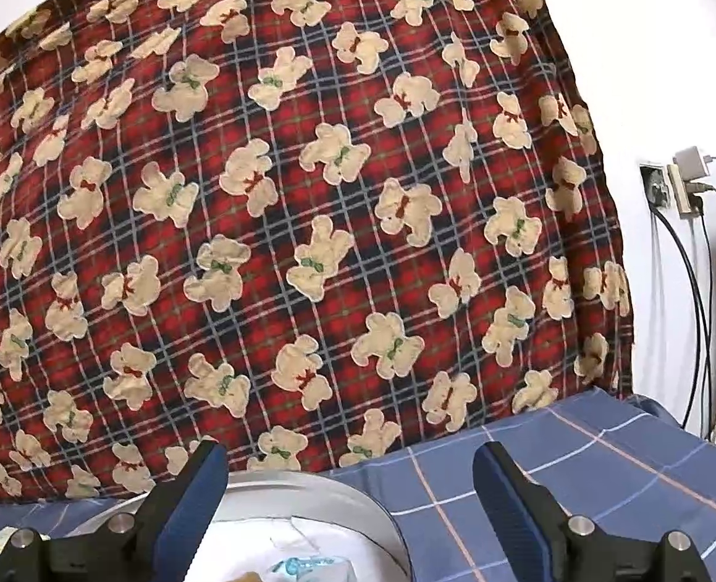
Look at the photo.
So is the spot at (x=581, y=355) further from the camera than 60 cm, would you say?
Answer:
No.
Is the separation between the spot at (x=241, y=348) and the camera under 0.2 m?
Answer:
No.
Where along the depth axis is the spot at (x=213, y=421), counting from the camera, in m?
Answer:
0.376 m.
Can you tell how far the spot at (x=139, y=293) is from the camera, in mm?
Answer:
348 mm.
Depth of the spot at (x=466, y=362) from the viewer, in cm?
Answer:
40.9 cm.
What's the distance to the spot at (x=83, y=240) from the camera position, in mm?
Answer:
328 mm.
